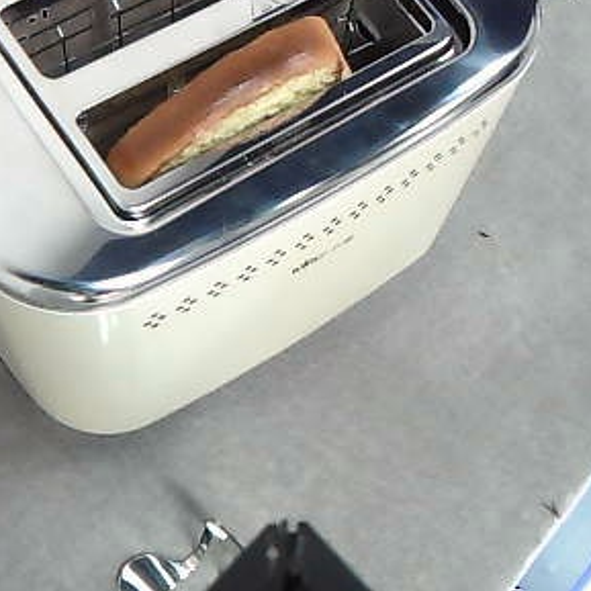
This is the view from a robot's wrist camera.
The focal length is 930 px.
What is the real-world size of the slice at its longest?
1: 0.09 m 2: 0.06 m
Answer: 1
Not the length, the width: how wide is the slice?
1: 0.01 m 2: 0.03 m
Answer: 2
